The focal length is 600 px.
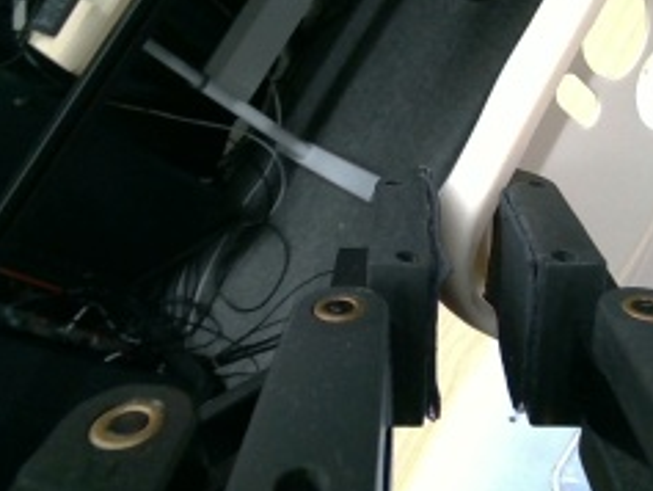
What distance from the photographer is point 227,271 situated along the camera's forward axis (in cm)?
179.2

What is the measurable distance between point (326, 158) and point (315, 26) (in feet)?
2.116

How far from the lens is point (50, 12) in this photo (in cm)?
121.9

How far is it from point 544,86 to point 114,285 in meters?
1.853

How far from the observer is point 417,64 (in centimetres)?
157.2

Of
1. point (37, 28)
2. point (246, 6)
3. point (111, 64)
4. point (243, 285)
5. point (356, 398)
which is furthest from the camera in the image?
point (243, 285)

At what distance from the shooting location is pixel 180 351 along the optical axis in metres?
1.633

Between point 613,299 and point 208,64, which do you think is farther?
point 208,64

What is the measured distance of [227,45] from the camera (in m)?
1.546

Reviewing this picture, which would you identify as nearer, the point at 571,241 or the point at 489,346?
the point at 571,241

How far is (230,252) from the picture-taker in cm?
182.3

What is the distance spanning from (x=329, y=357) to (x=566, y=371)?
3.5 centimetres

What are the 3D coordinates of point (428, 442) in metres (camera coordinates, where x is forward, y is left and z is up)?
(0.383, -0.066, -0.126)

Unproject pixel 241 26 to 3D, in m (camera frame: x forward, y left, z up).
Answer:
(1.543, 0.211, 0.555)

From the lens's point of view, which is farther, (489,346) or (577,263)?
(489,346)

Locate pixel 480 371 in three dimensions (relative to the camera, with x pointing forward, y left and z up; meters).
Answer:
(0.372, -0.098, -0.080)

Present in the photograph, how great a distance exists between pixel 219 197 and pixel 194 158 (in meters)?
0.284

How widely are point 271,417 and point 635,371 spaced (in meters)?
0.038

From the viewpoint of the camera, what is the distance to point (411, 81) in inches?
61.30

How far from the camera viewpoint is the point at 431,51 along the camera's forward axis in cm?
155.0

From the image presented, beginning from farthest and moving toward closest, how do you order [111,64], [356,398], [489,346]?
[111,64]
[489,346]
[356,398]

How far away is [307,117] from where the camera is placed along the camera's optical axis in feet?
6.028

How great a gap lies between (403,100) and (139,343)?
972 millimetres
